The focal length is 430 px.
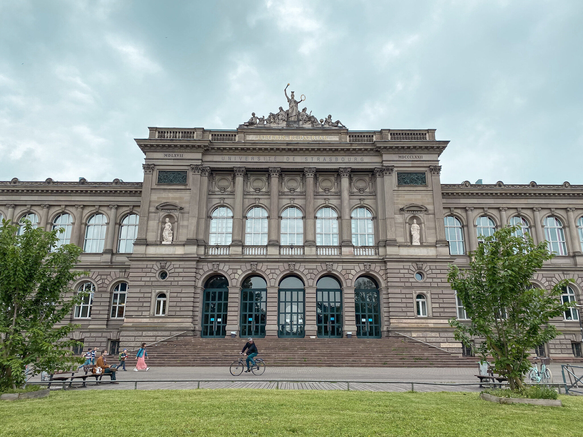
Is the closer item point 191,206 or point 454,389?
point 454,389

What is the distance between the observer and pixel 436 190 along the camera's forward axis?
137 ft

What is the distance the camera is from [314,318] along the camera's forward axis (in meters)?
39.4

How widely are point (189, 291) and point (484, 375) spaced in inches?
1015

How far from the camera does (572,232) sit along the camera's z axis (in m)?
45.9

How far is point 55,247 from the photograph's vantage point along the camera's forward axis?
17750mm

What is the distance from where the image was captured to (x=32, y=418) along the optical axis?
11.5 m

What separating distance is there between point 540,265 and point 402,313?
24.4 m

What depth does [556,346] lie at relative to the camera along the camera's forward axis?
4175cm

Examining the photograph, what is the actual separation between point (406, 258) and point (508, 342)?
961 inches

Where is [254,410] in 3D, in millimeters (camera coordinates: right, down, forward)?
(-1045, 5487, 12367)

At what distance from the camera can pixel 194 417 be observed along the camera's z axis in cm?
1148

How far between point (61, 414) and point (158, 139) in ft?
111

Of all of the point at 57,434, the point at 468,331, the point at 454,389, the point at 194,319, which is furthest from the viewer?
the point at 194,319

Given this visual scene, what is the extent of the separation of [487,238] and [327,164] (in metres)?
27.7

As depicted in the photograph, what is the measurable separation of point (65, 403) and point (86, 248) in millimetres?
34992

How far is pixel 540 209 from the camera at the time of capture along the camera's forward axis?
46719mm

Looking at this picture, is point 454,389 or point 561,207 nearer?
point 454,389

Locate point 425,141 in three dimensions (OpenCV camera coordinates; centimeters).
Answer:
(1308, -749, 4225)

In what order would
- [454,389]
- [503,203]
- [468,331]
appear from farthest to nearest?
[503,203] → [454,389] → [468,331]

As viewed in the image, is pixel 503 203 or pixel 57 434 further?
pixel 503 203

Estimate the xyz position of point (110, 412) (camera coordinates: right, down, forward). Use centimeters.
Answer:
(-505, 543, 1209)

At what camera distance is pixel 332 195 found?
43312 mm
